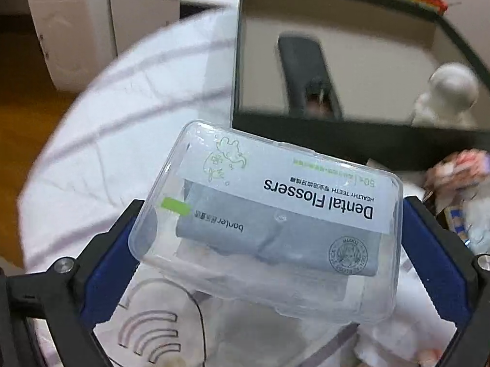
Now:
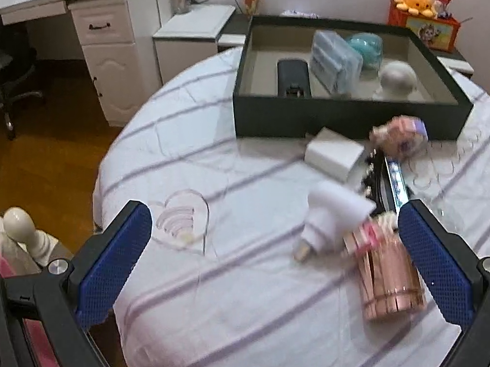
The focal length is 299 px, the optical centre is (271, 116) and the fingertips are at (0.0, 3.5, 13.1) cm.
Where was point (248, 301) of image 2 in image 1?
out of view
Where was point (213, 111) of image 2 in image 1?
[188, 118]
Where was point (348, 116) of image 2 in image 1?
[397, 144]
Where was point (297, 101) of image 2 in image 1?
[335, 124]
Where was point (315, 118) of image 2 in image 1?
[356, 146]
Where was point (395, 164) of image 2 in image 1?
[459, 216]
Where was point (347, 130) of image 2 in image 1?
[395, 163]
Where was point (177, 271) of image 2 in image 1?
out of view
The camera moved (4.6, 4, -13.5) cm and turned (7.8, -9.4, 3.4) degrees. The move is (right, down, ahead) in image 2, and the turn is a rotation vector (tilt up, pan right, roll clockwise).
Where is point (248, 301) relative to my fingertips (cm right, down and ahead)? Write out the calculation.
In image 1: out of view, so can't triangulate
Estimated depth ~ 18.8 cm
Right of the camera ~ -1.7 cm
Down from the camera ~ 13.5 cm
From the fingertips = (right, down, depth) - fingertips = (-1.7, 13.5, 18.8) - (0.0, 3.5, 13.1) = (-1.7, 10.0, 5.7) cm
Between the fingers? no
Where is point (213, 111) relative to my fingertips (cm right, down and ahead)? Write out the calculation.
In image 1: (188, 118)
Lens distortion: small
Without the rotation = (188, 118) rotated by (-7.8, 9.4, -3.4) degrees = (240, 162)
Parallax in y = 162 - 111 = 51 px
Pixels from centre = 162 - 116 = 46 px
Depth = (focal length * move down - pixels from centre * move ahead) / parallax = (299 * 4 - 46 * (-13.5)) / 51 = (1196 - (-621)) / 51 = 1817 / 51 = 35.6 cm
Right of the camera ~ -7.1 cm
Down from the camera ~ -0.6 cm
From the fingertips = (right, down, depth) - fingertips = (-7.1, -0.6, 35.6) - (0.0, 3.5, 13.1) = (-7.1, -4.1, 22.5) cm
Between the fingers? no
